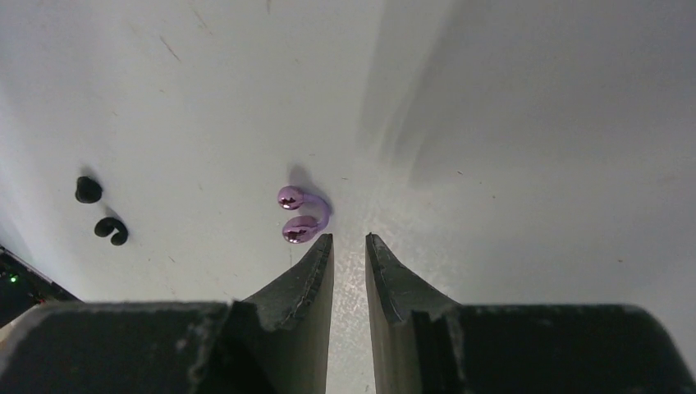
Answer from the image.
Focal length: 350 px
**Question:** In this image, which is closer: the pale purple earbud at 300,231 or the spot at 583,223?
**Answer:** the spot at 583,223

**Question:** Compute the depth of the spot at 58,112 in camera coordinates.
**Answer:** 10 inches

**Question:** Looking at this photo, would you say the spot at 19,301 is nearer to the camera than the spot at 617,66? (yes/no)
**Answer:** no

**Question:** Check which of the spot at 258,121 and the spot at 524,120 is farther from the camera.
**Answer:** the spot at 258,121

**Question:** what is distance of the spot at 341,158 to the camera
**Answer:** 6 inches

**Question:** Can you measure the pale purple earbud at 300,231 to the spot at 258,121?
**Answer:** 2 inches

